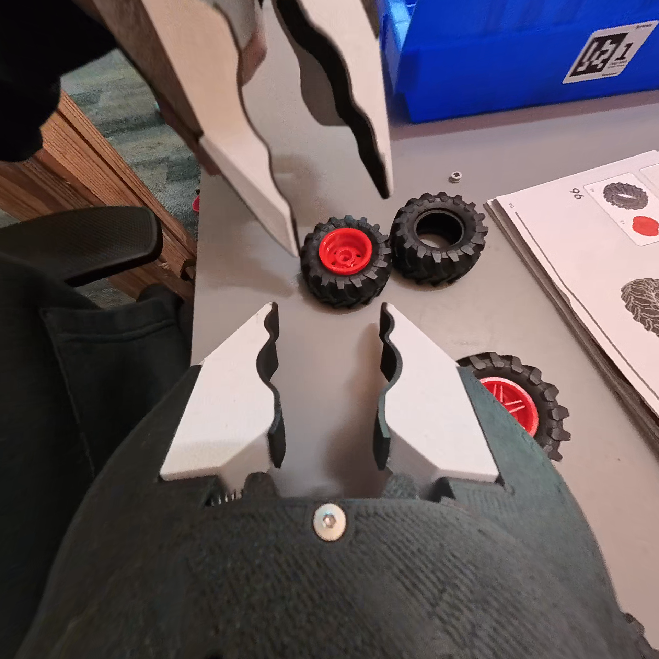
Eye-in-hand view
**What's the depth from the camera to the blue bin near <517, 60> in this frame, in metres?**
Somewhere near 0.192 m.

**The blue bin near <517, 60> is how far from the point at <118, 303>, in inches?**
I'd say 48.5 in.

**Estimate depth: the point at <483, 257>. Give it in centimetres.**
Close to 17.9 cm.

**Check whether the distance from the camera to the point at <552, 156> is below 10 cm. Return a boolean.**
False

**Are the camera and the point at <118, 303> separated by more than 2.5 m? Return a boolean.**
False

